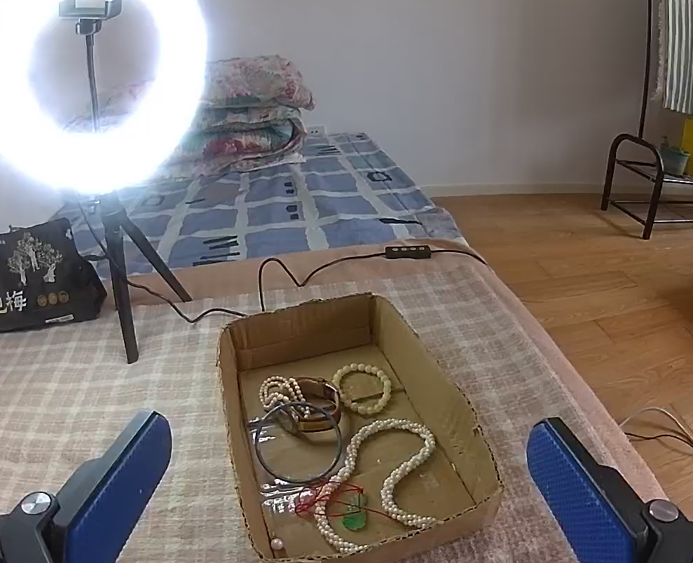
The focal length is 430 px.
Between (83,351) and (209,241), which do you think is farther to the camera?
(209,241)

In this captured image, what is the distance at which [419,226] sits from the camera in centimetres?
79.3

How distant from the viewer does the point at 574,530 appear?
0.075 metres

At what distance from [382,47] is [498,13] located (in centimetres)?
52.9

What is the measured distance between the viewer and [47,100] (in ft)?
3.165

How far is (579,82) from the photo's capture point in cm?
163.5

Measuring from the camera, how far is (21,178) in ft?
2.840

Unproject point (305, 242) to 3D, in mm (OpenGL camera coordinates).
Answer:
(-72, 68, -753)

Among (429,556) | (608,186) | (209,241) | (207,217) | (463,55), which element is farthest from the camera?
(608,186)

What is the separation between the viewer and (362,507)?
0.291 meters

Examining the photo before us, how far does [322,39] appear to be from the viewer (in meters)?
1.454

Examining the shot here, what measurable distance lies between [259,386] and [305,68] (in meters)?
1.425

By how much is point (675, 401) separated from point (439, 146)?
135.0 centimetres

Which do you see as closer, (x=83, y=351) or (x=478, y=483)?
(x=478, y=483)

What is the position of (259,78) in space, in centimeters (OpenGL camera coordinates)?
(-22.8, 53.7, -103.3)

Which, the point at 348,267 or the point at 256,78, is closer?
the point at 348,267

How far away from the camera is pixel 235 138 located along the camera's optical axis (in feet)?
3.744

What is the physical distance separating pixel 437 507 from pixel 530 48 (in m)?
1.869

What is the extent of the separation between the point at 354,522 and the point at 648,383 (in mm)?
876

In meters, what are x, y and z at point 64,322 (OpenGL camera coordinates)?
(-0.403, -0.057, -0.520)

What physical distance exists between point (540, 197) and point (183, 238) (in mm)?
1648

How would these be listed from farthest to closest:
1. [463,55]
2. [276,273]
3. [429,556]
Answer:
[463,55] > [276,273] > [429,556]

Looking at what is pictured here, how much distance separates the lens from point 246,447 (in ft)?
1.103
